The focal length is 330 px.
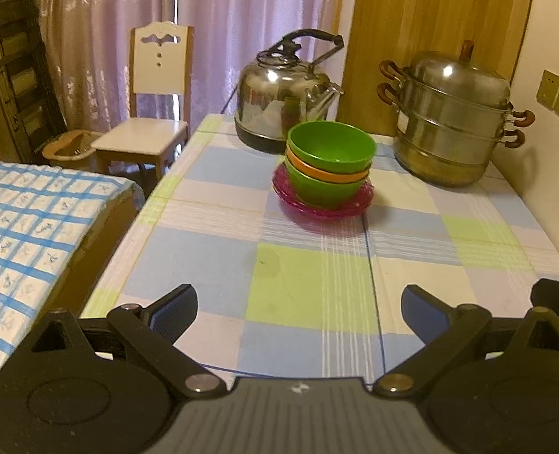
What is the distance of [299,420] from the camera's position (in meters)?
0.052

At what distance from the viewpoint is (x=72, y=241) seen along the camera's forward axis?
2.618ft

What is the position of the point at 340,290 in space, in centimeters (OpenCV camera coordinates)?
(8.3, 8.7, 44.1)

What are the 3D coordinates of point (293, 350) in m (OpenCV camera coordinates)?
(0.015, 0.143, 0.363)

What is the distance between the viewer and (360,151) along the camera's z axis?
1.778ft

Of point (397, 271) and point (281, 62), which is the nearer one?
point (397, 271)

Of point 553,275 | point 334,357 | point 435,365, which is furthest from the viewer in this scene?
point 553,275

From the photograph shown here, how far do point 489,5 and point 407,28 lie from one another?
252mm

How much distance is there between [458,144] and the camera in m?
0.591

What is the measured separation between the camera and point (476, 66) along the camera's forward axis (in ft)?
1.767

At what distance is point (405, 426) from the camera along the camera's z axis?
48 millimetres

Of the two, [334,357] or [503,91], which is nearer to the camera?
[334,357]

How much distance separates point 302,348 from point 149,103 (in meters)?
1.700

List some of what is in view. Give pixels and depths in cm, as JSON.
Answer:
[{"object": "green bowl", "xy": [330, 146], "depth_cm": 57.5}, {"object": "steel kettle", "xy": [283, 97], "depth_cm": 64.5}, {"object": "checked tablecloth", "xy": [308, 281], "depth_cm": 44.9}, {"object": "chair", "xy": [159, 77], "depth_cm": 150.0}, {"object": "tiered steamer pot", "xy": [452, 122], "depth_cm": 57.3}, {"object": "translucent pink plate", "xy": [324, 214], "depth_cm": 51.6}]

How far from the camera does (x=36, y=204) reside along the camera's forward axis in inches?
35.51

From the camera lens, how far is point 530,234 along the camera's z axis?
559 mm

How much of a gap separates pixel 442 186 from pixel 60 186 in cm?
119.6

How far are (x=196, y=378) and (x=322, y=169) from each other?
43.8cm
